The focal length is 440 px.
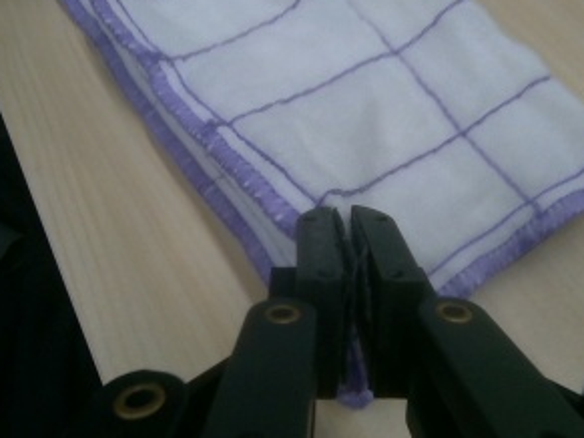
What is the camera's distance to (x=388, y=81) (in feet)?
0.550

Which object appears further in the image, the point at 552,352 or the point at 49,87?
the point at 49,87

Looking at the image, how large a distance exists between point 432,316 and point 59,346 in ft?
0.752

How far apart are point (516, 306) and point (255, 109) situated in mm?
112

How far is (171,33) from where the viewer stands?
0.591 ft

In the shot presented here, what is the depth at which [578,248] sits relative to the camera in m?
0.140

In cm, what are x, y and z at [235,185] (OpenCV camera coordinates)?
(-1.8, -1.1, 14.4)

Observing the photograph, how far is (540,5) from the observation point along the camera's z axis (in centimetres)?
18.7

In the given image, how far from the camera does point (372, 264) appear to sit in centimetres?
8.1

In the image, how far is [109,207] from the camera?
0.514ft

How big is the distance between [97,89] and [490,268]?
6.40 inches

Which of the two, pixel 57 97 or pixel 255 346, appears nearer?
pixel 255 346

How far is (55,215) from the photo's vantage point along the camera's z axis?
0.156m

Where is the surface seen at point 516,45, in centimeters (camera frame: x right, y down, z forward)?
(8.9, -6.9, 16.9)

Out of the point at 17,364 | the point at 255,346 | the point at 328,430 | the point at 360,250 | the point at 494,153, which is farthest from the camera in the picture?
the point at 17,364

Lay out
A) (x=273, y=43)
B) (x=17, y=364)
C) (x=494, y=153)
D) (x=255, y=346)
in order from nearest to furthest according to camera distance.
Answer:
1. (x=255, y=346)
2. (x=494, y=153)
3. (x=273, y=43)
4. (x=17, y=364)

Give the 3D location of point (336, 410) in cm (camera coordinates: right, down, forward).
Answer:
(1.3, 5.5, 12.5)

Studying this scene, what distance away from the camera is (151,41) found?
0.177 meters

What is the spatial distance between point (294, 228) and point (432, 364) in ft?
0.223

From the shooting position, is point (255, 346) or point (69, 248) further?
point (69, 248)

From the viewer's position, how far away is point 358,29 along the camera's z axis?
0.588ft

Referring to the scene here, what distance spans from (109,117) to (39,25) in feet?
0.221
